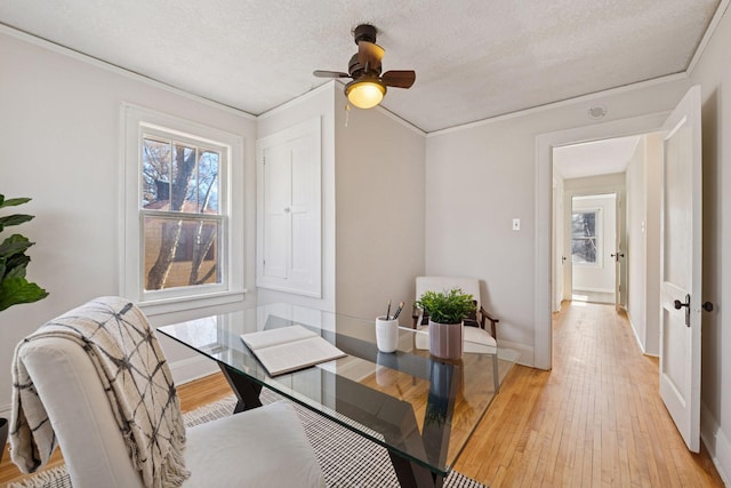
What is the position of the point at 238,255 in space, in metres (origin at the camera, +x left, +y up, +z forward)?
(1.28, -0.12, 3.12)

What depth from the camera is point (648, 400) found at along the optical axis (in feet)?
7.78

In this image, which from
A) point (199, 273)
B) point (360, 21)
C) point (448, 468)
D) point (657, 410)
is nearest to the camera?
point (448, 468)

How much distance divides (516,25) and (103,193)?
3.03m

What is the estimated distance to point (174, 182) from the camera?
2736 millimetres

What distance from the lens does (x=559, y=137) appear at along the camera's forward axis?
2873 mm

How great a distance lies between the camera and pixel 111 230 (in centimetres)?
232

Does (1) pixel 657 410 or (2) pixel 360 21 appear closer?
(2) pixel 360 21

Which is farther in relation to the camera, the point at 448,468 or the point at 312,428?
the point at 312,428

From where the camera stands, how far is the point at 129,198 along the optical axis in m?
2.40

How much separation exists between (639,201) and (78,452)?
216 inches

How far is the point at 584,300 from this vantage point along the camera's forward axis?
21.2ft

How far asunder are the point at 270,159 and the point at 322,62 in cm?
115

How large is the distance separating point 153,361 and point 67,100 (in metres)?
2.19

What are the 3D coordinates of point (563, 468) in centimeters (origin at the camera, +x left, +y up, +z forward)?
(-108, -121, 168)

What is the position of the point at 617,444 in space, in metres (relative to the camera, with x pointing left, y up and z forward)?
(-1.53, -1.22, 1.88)

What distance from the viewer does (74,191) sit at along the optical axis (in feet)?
7.05

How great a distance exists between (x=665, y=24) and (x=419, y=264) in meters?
2.65

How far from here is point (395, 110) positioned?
3.10 meters

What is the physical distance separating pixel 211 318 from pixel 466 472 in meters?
1.72

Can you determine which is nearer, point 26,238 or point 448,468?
point 448,468

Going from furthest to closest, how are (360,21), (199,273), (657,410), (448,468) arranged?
(199,273)
(657,410)
(360,21)
(448,468)

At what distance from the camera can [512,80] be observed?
253 centimetres
